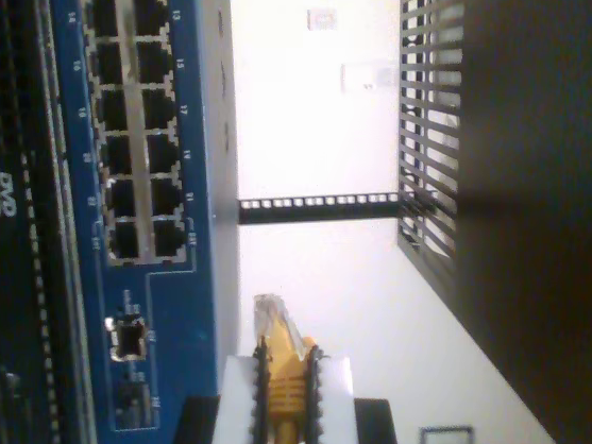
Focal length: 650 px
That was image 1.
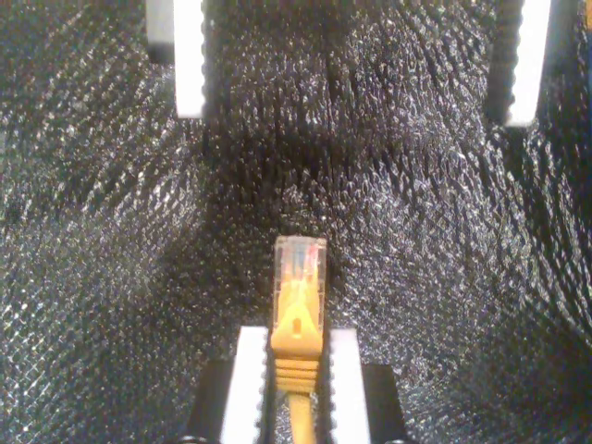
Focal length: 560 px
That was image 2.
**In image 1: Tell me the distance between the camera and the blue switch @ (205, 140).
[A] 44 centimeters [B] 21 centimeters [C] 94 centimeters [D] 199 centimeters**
B

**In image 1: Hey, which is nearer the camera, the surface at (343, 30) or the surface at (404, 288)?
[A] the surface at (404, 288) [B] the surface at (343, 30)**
B

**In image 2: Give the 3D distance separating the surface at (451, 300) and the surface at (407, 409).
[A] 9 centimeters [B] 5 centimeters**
A

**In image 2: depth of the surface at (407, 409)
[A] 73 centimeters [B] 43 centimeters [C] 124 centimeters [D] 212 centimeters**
B

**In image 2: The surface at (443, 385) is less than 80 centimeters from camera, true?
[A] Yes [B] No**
A

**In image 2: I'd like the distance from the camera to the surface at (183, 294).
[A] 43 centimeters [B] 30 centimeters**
A

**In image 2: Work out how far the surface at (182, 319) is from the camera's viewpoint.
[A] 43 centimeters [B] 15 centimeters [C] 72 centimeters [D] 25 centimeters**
A

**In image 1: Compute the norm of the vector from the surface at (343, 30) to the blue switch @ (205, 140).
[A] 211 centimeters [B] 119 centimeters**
A

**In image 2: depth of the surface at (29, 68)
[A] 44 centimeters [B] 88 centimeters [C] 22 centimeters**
A

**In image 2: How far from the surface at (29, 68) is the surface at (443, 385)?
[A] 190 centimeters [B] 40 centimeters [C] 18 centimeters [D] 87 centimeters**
B

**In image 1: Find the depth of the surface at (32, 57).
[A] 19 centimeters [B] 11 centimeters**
A

